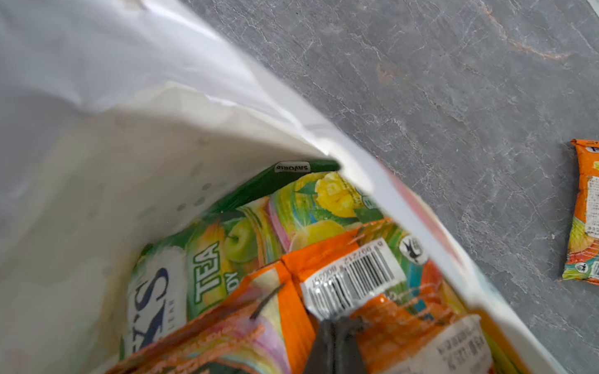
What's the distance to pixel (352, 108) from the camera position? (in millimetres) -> About 301 mm.
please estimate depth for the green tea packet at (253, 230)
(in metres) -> 0.130 m.
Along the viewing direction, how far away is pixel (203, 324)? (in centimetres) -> Its depth is about 10.5 cm.
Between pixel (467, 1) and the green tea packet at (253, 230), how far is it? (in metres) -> That's roughly 0.360 m.
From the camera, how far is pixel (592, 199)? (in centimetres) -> It's 24.9 cm away.
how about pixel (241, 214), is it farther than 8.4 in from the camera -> No.
